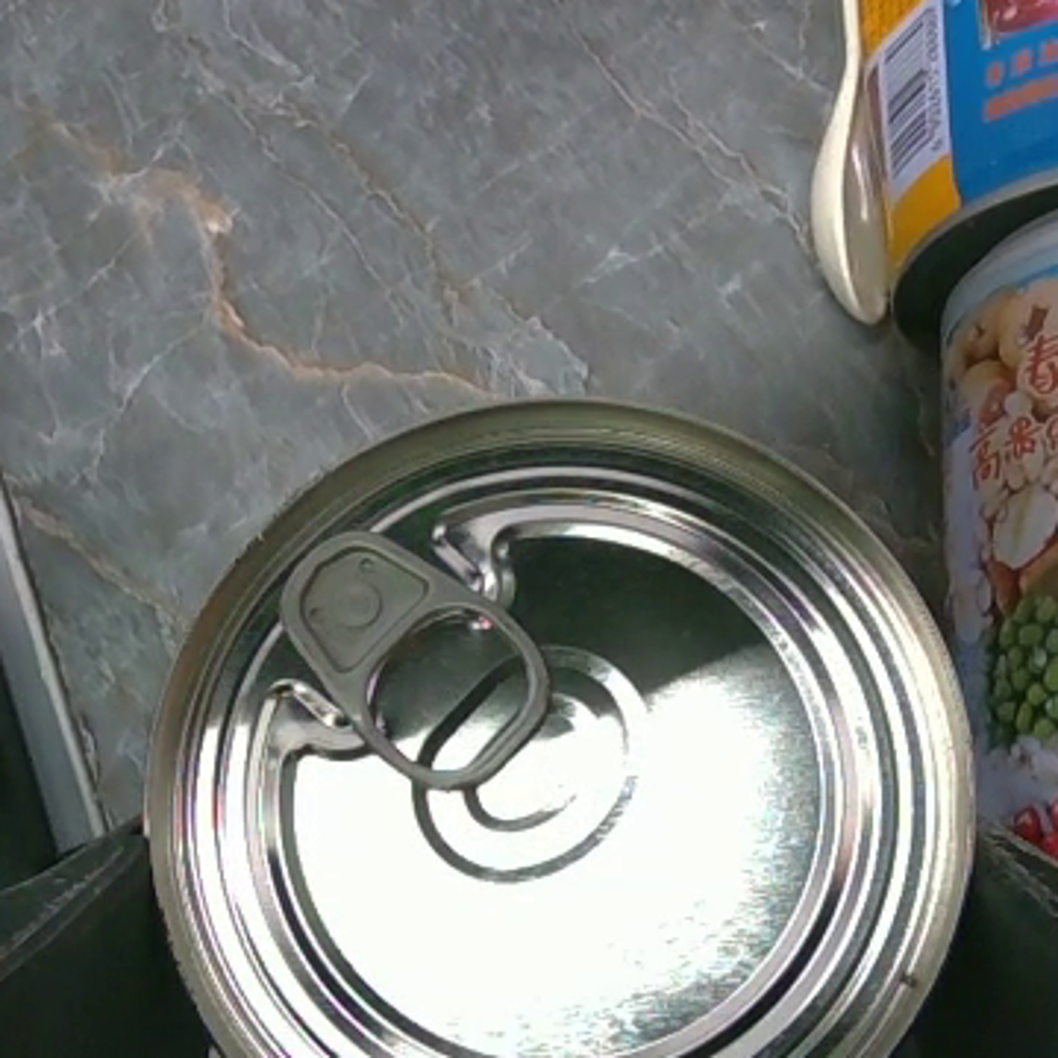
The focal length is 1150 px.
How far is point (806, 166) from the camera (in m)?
0.258
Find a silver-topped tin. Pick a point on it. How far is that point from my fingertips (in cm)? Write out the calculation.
Where the fingertips would meet: pixel (561, 824), depth ≈ 14.9 cm
Silver-topped tin: pixel (559, 941), depth ≈ 11.5 cm
Forward = object depth - fingertip depth = 11.5 - 14.9 = -3.4 cm
Right of the fingertips ≈ 0.0 cm
Down from the fingertips ≈ 0.8 cm
Straight-line distance = sqrt(forward^2 + right^2 + down^2) = sqrt((-3.4)^2 + 0.0^2 + 0.8^2) = 3.5 cm
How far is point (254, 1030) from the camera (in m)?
0.111
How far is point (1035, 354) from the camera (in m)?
0.186
